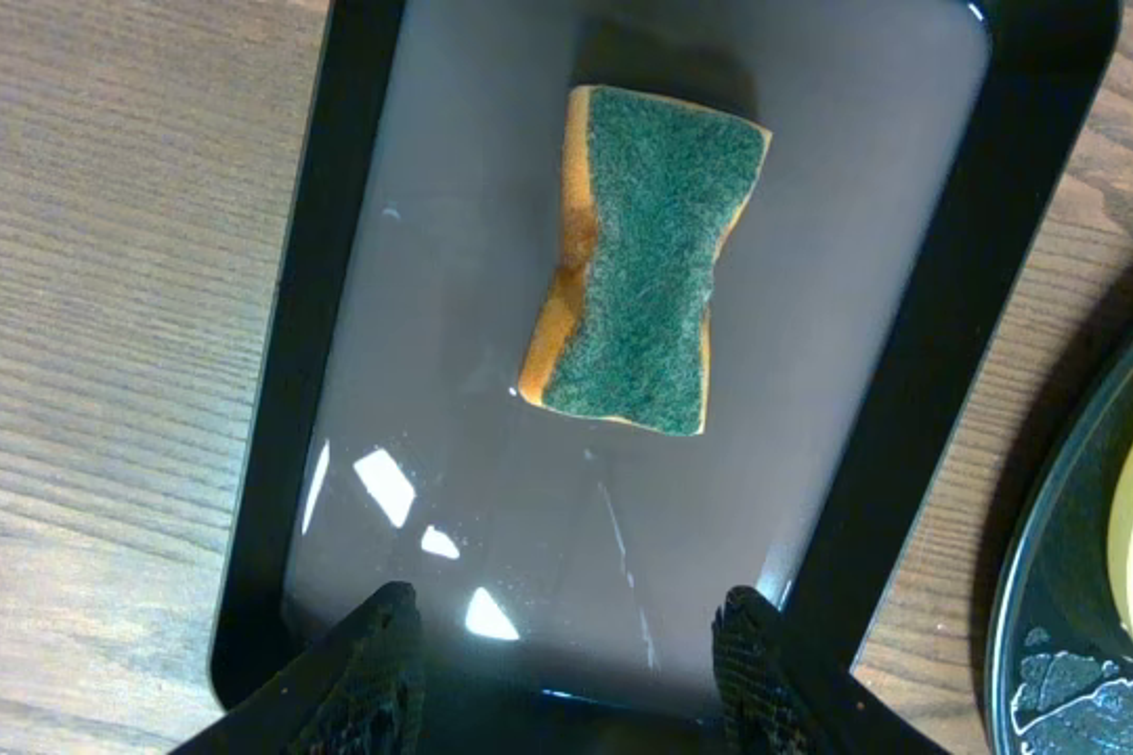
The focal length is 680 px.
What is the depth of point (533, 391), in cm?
19.9
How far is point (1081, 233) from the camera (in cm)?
22.4
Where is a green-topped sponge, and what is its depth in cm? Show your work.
Position in the image: (643, 265)
Edge pixels: (611, 420), (674, 99)
Span in the image = sqrt((674 - 611)**2 + (420 - 99)**2) = 327 px
Actual span ~ 8.8 cm
Depth = focal length * actual span / span in the image = 680 * 8.8 / 327 = 18.3 cm
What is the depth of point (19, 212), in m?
0.200
